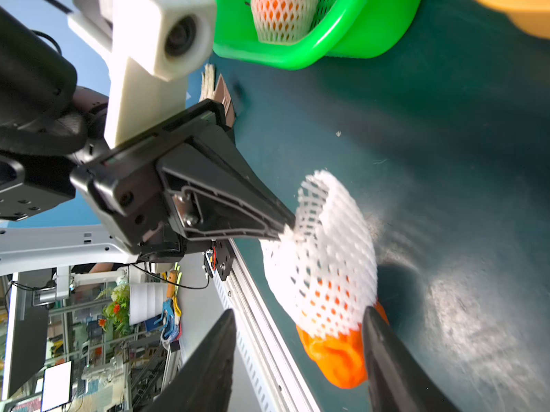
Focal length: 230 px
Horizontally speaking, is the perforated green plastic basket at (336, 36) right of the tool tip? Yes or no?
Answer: Yes
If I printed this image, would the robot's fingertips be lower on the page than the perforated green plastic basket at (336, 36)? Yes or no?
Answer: Yes.
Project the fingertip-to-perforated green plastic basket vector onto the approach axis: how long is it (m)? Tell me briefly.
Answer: Roughly 0.100 metres ahead of the tips.
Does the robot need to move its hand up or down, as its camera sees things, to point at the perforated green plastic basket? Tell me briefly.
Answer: Up in the wrist-cam view.
